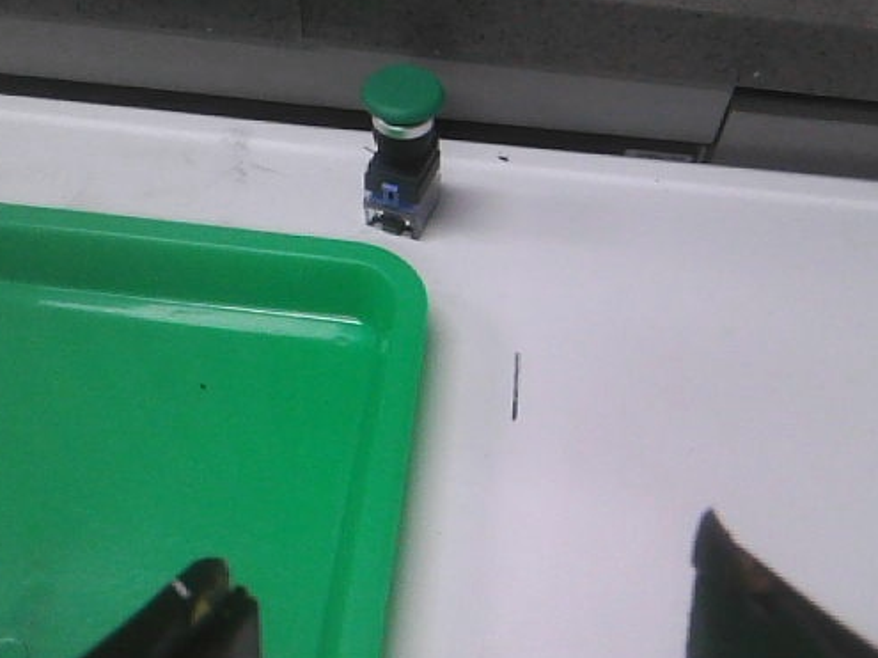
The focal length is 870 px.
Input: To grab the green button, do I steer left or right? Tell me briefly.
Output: My answer: left.
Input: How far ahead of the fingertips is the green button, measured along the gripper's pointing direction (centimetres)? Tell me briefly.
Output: Around 31.8 cm to go.
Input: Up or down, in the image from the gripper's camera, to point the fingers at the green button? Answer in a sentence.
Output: The gripper should go up.
